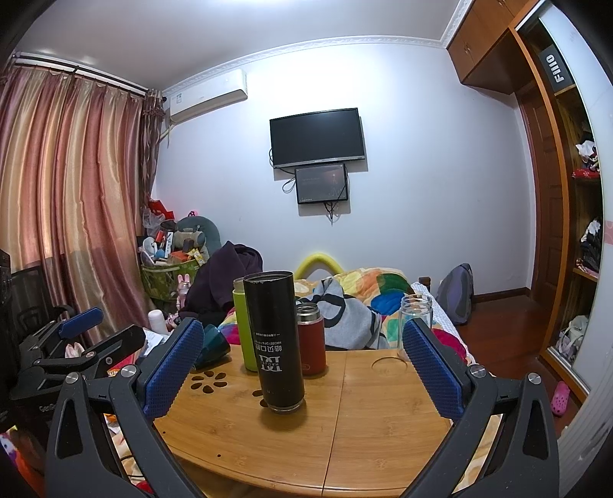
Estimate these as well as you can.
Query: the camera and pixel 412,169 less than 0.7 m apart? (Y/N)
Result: N
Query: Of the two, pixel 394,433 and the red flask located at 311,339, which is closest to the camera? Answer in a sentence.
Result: Of pixel 394,433 and the red flask located at 311,339, the one in front from the camera's view is pixel 394,433.
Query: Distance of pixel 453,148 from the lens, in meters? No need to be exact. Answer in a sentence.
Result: Pixel 453,148 is at a depth of 1.5 m.
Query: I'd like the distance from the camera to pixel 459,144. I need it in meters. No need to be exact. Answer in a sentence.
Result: From the viewpoint of this photo, pixel 459,144 is 1.5 m away.
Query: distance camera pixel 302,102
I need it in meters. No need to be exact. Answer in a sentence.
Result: The distance between the lens and pixel 302,102 is 1.7 m.
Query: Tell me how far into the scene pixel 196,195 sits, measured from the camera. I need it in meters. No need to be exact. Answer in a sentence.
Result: The z-distance from the camera to pixel 196,195 is 2.1 m.
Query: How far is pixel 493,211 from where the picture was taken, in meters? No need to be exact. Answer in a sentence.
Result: Pixel 493,211 sits 1.5 m from the camera.
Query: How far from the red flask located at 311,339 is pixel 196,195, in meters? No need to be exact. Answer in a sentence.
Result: The direct distance between pixel 196,195 and the red flask located at 311,339 works out to 2.1 m.
